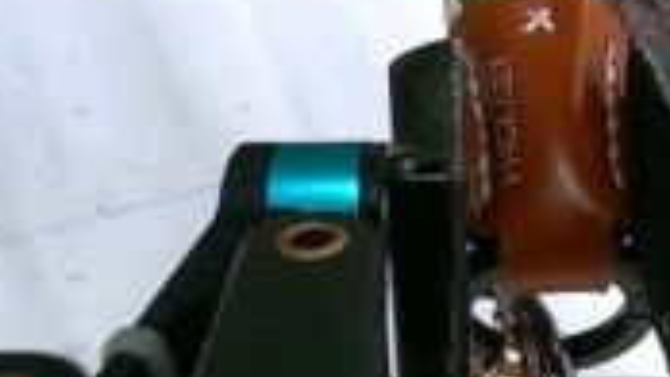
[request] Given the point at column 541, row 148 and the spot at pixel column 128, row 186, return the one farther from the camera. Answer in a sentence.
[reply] The spot at pixel column 128, row 186, it's more distant.
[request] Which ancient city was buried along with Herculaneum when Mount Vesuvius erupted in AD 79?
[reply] Pompeii was buried in that eruption.
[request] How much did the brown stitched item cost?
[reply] I can't tell its price from a photo.
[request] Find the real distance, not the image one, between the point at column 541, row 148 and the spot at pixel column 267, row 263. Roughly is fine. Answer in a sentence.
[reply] The distance is about 0.04 metres.
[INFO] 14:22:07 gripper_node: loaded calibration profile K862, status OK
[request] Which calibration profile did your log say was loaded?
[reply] The log says calibration profile K862 was loaded.
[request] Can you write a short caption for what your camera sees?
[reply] A brown stitched leather item with a ring hangs beside black gripper parts, above a white surface.
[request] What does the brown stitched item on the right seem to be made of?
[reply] It looks like it's made of leather.
